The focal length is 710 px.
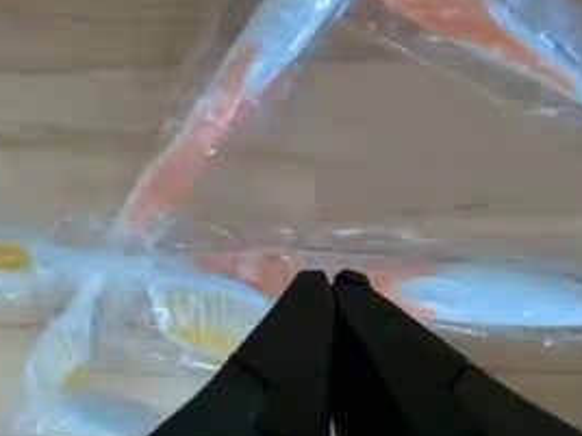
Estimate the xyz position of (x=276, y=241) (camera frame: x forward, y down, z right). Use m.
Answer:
(0.180, 0.006, -0.004)

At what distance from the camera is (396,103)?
155 millimetres

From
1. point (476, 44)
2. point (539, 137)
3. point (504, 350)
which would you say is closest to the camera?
point (476, 44)

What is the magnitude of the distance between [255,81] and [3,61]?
0.177 ft

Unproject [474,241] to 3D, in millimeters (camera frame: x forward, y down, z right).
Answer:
(180, 6, 46)

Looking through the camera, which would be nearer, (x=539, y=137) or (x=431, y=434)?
(x=431, y=434)

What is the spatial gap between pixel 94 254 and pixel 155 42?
2.49 inches

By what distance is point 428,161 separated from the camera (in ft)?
0.541

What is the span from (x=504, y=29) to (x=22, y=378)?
0.168m

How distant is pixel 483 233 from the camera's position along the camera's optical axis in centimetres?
17.8

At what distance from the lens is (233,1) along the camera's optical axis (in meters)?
0.140

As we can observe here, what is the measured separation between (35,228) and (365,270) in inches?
3.35

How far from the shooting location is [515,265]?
0.185 metres

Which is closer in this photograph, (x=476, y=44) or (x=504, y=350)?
(x=476, y=44)

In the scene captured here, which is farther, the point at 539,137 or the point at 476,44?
the point at 539,137

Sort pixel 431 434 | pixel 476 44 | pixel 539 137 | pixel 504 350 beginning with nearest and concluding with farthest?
pixel 431 434 → pixel 476 44 → pixel 539 137 → pixel 504 350

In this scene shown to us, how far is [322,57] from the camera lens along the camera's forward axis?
148 mm

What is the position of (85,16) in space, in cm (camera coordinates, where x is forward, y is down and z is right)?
(14.1, -4.1, -4.2)

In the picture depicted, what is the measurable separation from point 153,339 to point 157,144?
0.219 ft

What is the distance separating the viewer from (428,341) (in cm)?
8.2

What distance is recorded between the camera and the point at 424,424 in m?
0.065

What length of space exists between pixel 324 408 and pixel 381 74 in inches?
3.87

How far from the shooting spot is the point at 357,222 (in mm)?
176
